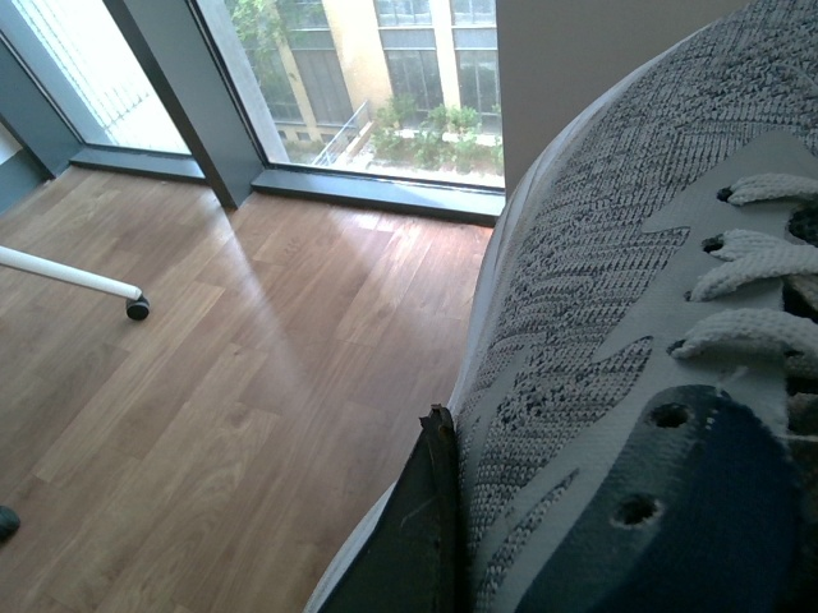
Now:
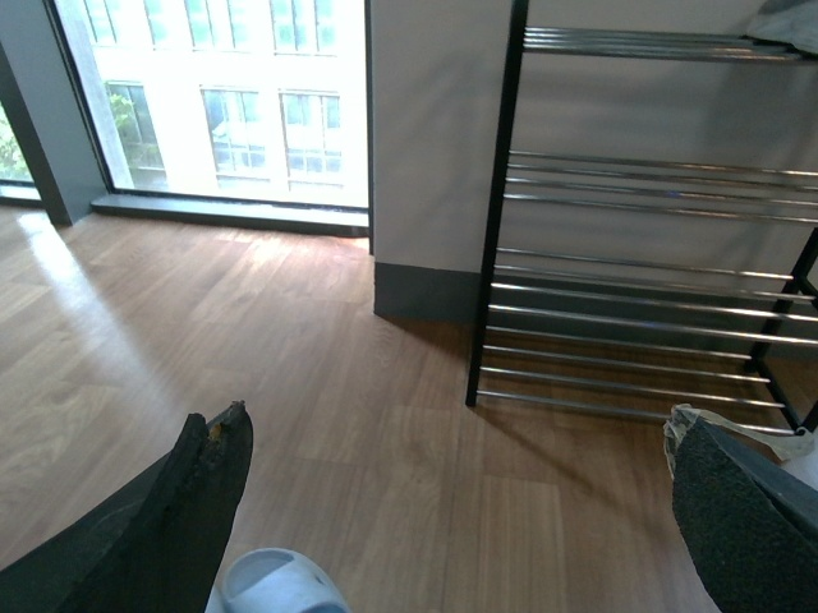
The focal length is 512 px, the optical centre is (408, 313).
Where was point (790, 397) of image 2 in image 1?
out of view
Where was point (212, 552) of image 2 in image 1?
on the gripper
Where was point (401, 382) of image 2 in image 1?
hidden
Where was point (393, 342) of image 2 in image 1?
hidden
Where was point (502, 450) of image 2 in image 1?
hidden
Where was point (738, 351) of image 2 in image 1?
out of view
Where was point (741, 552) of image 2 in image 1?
on the gripper
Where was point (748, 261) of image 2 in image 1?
out of view
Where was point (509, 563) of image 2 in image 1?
hidden
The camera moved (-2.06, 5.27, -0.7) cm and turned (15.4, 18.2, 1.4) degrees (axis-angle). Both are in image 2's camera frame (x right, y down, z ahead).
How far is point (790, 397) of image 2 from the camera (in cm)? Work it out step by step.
Same point in image 1: out of view, so can't triangulate
Estimated depth ~ 78.0 cm
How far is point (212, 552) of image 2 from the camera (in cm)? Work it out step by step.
Same point in image 1: it moves with the camera, so can't triangulate
Estimated depth ~ 8.2 cm
